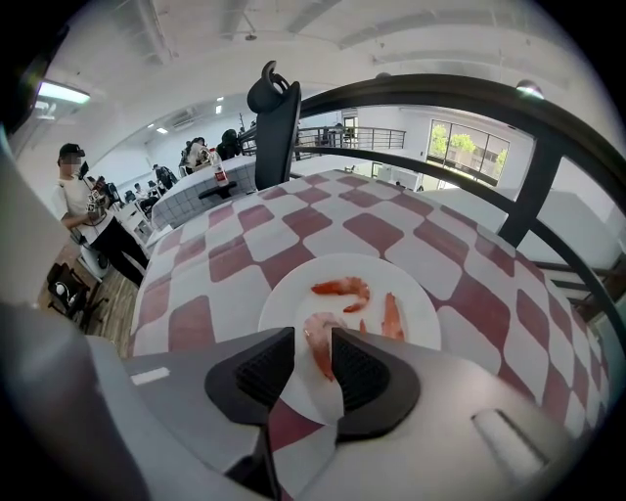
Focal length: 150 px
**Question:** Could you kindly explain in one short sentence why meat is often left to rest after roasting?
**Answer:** Resting lets the juices settle back through the meat so that it stays moist when cut.

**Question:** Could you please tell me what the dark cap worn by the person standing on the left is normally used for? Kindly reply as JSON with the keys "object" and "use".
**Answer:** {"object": "cap", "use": "covering the head and shading the eyes"}

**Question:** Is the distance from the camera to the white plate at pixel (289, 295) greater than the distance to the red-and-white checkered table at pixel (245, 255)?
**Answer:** no

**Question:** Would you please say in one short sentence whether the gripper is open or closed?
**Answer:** The gripper is open.

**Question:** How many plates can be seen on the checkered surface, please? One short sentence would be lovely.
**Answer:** There is one plate on the checkered surface.

